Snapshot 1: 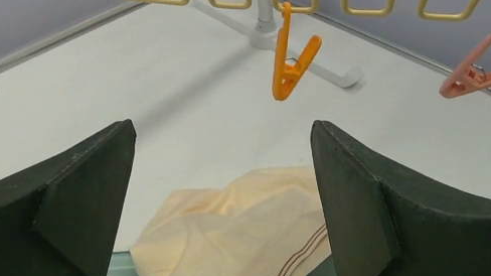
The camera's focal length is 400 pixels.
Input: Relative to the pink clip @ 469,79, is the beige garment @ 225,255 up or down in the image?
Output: down
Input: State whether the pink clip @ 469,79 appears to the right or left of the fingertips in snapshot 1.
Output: right
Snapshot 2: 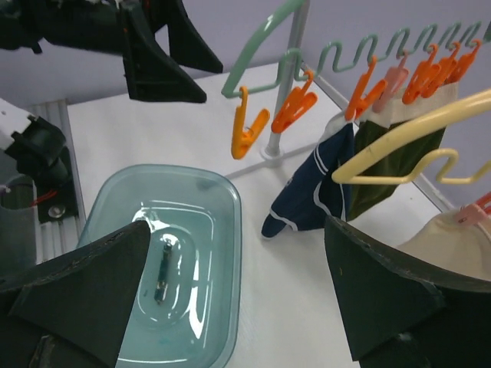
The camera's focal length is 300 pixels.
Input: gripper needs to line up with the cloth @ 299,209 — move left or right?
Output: right
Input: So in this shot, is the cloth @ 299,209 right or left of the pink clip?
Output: left
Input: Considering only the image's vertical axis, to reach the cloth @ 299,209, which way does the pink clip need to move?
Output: down
